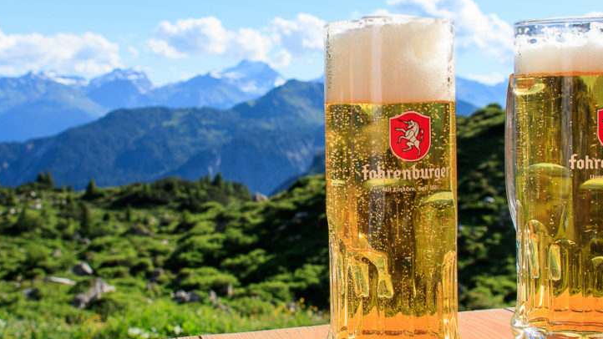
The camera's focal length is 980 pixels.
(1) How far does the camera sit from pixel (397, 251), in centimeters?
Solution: 52.4 centimeters
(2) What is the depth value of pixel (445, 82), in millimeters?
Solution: 531 millimeters
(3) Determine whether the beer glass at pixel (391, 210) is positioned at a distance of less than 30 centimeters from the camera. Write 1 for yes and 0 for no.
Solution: 0
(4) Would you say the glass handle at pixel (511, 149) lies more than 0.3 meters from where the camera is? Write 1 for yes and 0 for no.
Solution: 1
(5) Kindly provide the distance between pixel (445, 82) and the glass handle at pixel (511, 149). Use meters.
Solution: 0.075 meters
